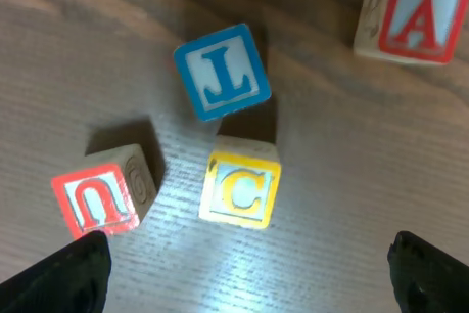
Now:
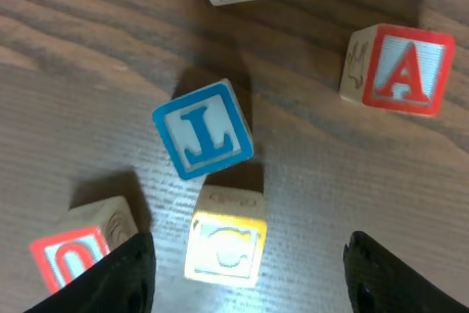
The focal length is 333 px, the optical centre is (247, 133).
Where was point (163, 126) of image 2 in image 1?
[185, 65]
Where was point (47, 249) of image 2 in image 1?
[67, 185]
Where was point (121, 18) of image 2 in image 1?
out of view
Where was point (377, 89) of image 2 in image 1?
[392, 35]
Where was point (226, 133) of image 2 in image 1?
[245, 74]
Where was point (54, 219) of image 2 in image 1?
[70, 165]
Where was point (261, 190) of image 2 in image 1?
[273, 141]
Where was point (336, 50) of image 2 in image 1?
[352, 6]
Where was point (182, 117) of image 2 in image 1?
[203, 56]
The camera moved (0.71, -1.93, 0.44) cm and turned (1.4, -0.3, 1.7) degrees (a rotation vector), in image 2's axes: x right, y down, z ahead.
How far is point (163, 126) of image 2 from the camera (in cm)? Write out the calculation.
Same point in image 1: (185, 65)
Lens distortion: small
Corrected for the turn = (185, 65) rotated by (-1.4, 0.3, -1.7) degrees = (185, 75)
Disparity in y = 75 - 126 = -51 px
Pixels from centre = 75 - 133 = -58 px
Depth = (focal length × move down - pixels from centre × move ahead) / disparity = (333 × (-1.93) - (-58) × 0.44) / (-51) = (-642.69 - (-25.52)) / (-51) = -617.17 / (-51) = 12.1 cm
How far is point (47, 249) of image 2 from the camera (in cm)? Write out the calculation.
Same point in image 1: (67, 185)
Lens distortion: small
Corrected for the turn = (67, 185) rotated by (-1.4, 0.3, -1.7) degrees = (70, 199)
Disparity in y = 199 - 249 = -50 px
Pixels from centre = 199 - 133 = 66 px
Depth = (focal length × move down - pixels from centre × move ahead) / disparity = (333 × (-1.93) - 66 × 0.44) / (-50) = (-642.69 - 29.04) / (-50) = -671.73 / (-50) = 13.4 cm
